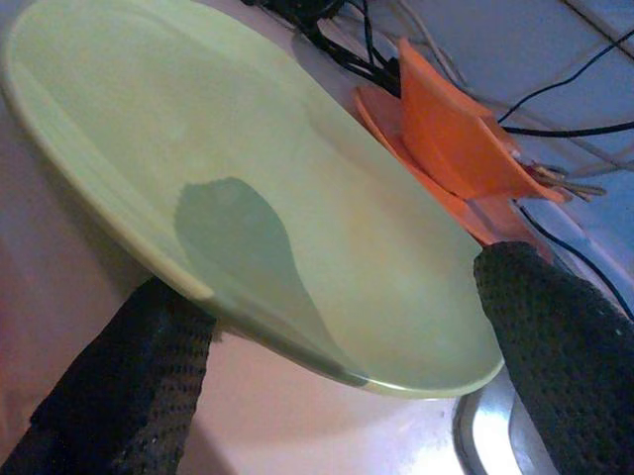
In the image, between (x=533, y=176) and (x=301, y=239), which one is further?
(x=533, y=176)

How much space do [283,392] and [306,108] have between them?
16.7 cm

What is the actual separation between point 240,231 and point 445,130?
21.3 cm

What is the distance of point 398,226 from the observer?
0.685 ft

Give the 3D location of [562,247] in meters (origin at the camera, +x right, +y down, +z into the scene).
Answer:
(0.302, 0.009, 0.489)

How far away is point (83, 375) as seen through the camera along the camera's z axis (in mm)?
60

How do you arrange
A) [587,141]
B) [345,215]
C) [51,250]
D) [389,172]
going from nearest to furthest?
[51,250], [345,215], [389,172], [587,141]

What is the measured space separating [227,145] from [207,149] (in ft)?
0.046

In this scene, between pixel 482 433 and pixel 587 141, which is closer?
pixel 482 433

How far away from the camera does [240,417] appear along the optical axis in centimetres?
10.8

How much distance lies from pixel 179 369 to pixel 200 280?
0.016 m

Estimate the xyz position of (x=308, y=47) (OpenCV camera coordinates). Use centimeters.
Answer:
(-0.8, -18.6, 38.1)

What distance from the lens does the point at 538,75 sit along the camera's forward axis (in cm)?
46.5

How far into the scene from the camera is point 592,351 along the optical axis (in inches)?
2.44

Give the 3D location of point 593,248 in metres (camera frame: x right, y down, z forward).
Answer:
(0.337, 0.010, 0.482)

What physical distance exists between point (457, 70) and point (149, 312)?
1.801ft

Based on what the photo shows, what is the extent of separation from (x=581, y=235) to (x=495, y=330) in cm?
48.8

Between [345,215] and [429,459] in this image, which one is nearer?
[429,459]

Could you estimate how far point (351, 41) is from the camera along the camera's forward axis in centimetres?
50.1

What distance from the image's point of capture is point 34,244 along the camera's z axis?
11.4 cm

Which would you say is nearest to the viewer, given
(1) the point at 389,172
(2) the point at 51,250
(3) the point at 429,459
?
(2) the point at 51,250

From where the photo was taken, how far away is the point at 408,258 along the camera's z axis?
7.51 inches

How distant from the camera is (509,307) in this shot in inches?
3.34
